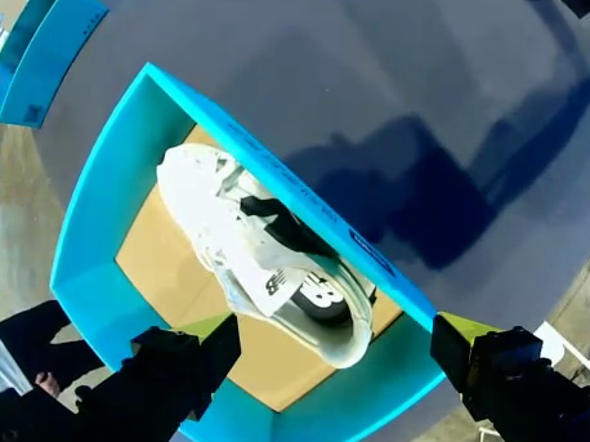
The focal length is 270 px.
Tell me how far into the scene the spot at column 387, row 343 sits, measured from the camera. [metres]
Approx. 0.296 m.
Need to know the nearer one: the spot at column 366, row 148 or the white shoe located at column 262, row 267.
The white shoe located at column 262, row 267.
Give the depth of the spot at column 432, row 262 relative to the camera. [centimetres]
Approx. 30.5 cm.
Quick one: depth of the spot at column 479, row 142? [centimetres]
Approx. 27.7 cm.
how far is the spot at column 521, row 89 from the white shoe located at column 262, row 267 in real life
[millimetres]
Approx. 411 mm.
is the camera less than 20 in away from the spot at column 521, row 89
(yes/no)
Yes.
